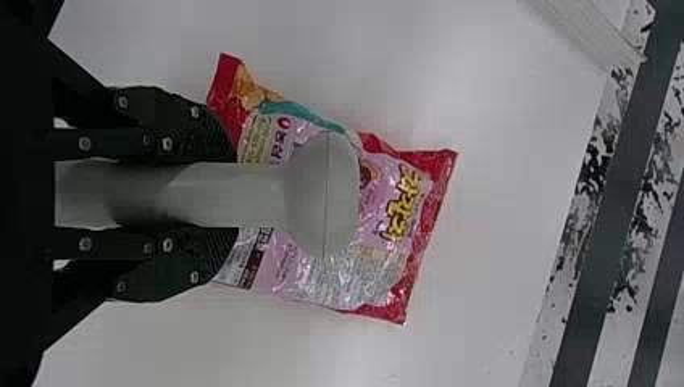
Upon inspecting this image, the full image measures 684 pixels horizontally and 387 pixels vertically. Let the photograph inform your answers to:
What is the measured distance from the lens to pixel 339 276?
0.970ft

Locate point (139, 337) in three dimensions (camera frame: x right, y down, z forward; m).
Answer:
(-0.165, 0.116, 0.276)

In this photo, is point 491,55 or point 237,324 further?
point 491,55

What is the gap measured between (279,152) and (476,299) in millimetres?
316

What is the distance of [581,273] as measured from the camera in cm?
178.1

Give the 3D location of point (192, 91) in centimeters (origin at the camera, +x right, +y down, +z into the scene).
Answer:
(-12.5, -8.2, 28.2)

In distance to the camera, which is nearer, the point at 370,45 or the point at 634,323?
the point at 370,45

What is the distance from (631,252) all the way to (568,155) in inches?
79.25

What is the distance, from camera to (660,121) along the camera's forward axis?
201.1 cm

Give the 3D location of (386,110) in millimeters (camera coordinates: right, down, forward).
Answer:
(40, -84, 361)

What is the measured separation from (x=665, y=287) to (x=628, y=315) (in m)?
0.410

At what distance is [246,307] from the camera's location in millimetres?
311

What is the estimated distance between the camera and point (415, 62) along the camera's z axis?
372mm

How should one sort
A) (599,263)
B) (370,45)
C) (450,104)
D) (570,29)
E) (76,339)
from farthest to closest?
(599,263) → (570,29) → (450,104) → (370,45) → (76,339)

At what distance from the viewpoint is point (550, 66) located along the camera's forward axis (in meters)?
0.464

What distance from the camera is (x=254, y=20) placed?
0.299m

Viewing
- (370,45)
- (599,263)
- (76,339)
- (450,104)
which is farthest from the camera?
(599,263)

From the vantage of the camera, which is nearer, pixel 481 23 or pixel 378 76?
pixel 378 76

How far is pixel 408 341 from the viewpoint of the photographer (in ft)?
1.285

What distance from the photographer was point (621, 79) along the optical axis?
181.8 centimetres

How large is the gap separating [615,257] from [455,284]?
2.022 meters

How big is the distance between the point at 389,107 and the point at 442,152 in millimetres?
72

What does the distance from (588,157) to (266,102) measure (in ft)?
6.373
